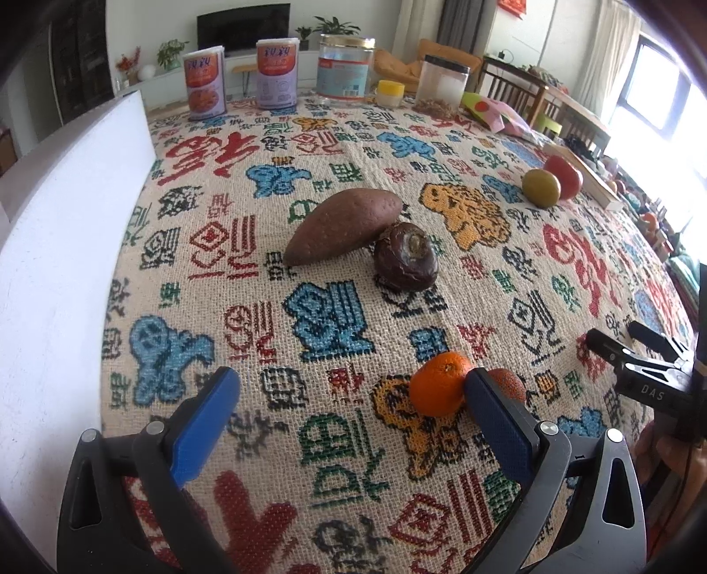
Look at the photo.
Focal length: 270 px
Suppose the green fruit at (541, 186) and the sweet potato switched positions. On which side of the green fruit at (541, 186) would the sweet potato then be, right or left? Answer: right
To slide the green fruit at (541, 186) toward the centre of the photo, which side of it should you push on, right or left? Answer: right
